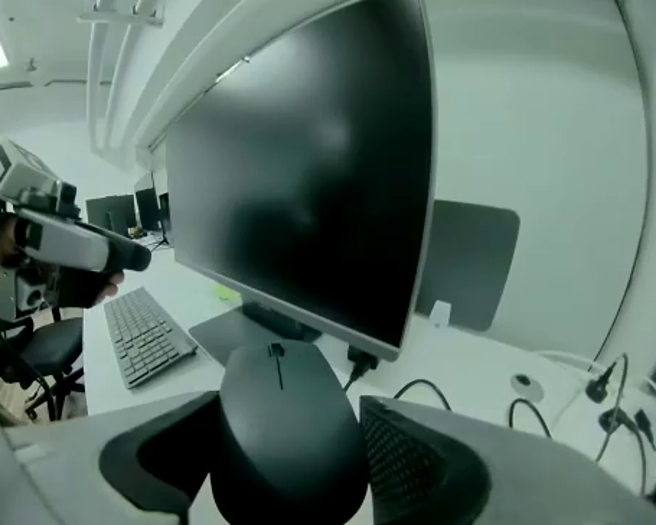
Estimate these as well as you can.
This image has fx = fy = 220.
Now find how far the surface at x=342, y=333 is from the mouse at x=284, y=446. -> 15.6 centimeters.
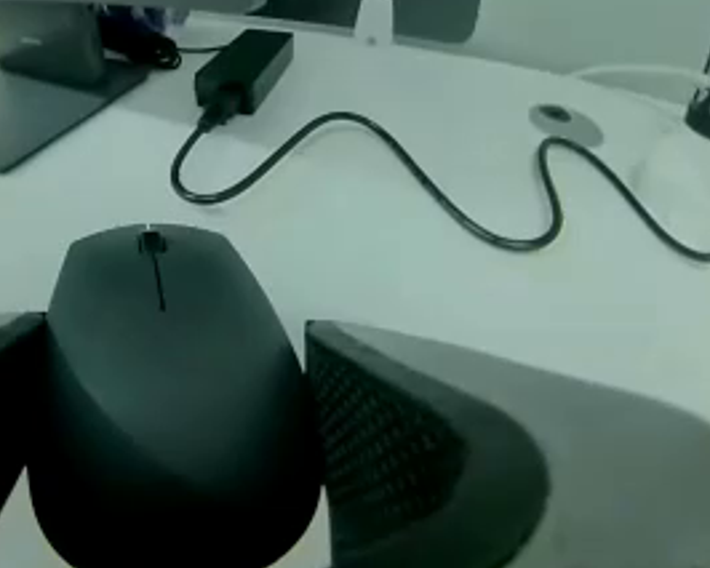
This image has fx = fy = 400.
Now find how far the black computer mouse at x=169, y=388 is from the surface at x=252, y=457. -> 2.6 centimeters.
